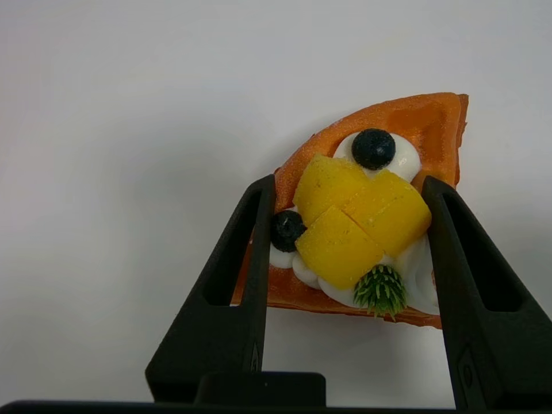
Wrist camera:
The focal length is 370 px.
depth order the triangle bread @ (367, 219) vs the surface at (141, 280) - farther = the surface at (141, 280)
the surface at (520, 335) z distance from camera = 7.7cm
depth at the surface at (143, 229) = 17.7cm
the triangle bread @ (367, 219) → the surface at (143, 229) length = 10.8cm
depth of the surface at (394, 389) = 14.3cm
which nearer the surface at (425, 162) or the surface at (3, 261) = the surface at (425, 162)
